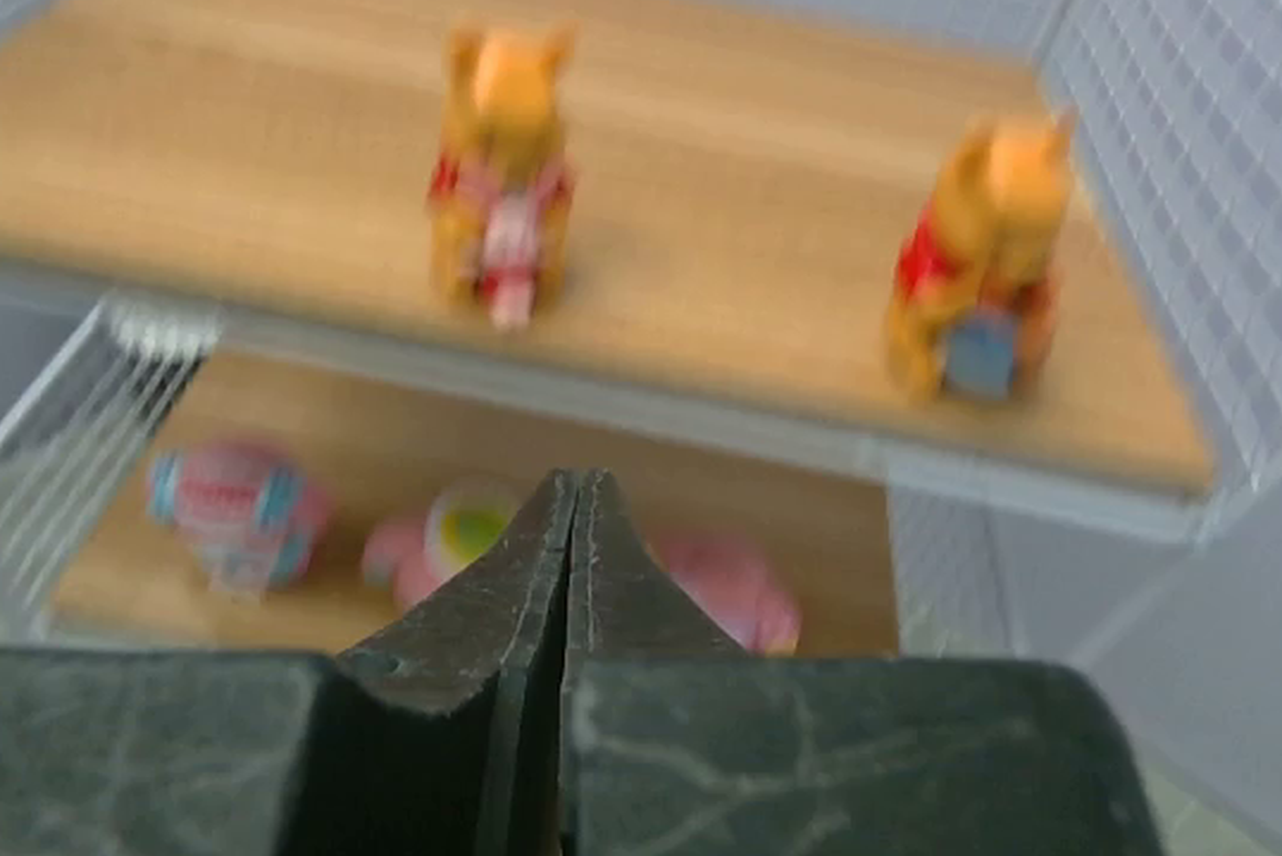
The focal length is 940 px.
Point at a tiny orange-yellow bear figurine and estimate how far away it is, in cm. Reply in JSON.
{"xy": [501, 191], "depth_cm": 17.5}
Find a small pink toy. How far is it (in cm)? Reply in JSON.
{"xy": [251, 518], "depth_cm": 28.4}
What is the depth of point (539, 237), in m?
0.18
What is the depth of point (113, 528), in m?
0.33
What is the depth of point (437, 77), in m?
0.25
